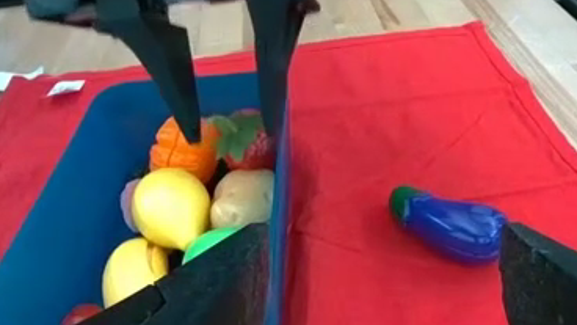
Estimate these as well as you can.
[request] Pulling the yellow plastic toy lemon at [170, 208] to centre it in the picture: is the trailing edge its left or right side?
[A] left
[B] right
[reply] [A] left
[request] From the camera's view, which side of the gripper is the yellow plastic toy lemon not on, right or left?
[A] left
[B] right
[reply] [B] right
